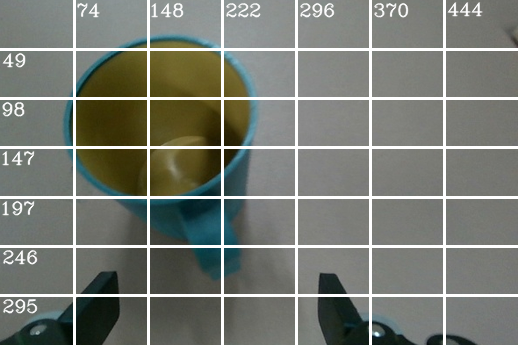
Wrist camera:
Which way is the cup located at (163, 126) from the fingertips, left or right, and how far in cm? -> 4.1 cm to the left.
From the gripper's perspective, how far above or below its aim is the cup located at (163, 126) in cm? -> 8.2 cm up.
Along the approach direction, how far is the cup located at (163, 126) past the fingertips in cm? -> 6.8 cm.
